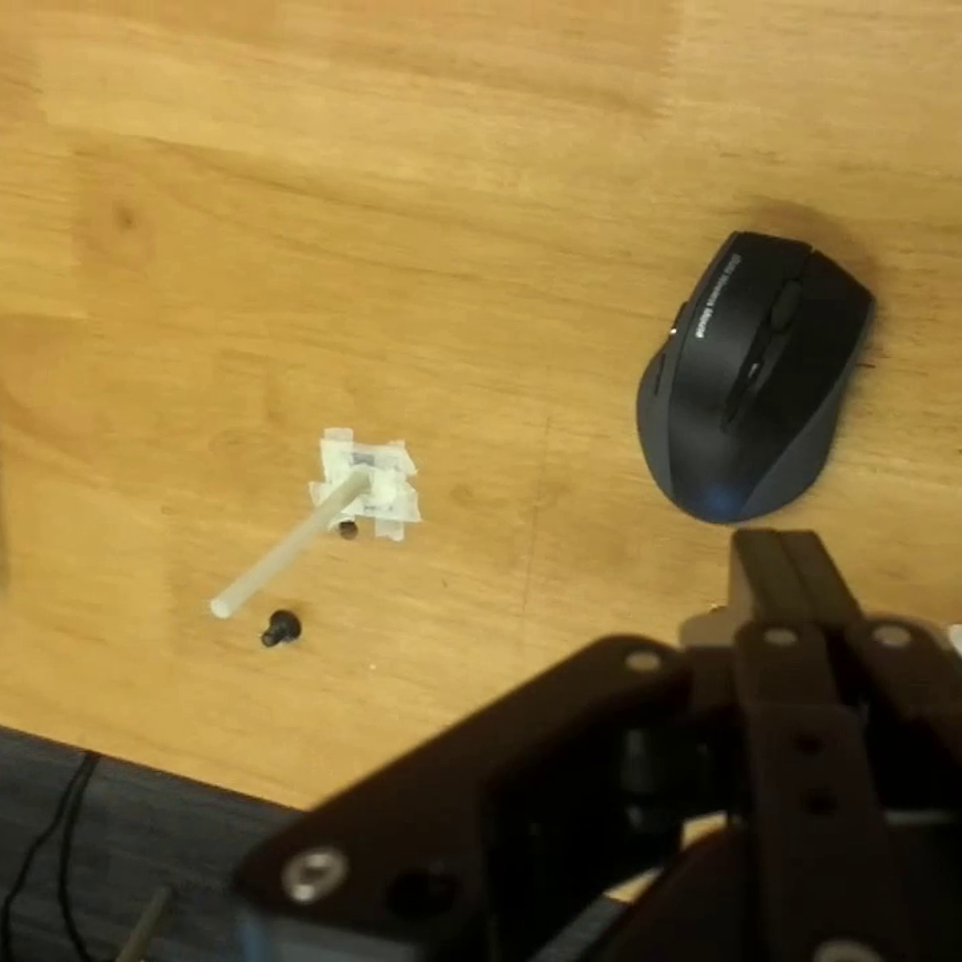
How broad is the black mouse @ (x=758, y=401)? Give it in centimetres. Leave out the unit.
6.8

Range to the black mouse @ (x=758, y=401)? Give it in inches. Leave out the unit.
12.7

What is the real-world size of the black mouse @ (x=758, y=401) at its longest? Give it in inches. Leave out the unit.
4.0

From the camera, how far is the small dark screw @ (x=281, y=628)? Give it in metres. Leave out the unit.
0.432

